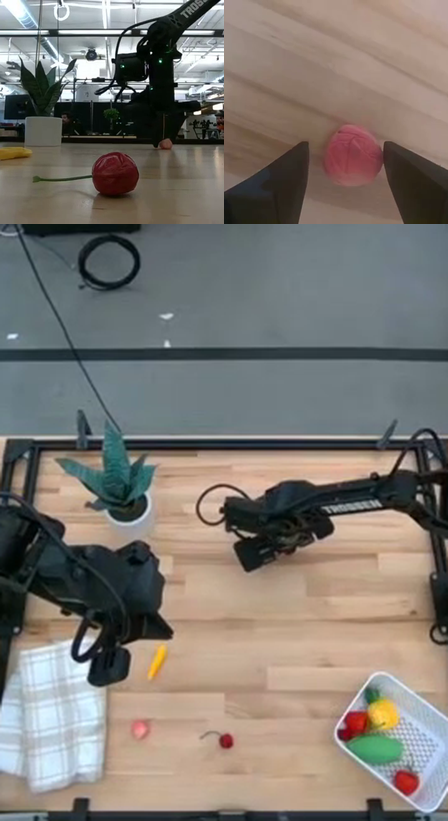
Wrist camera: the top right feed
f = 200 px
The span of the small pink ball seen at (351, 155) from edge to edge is 1.3 inches.
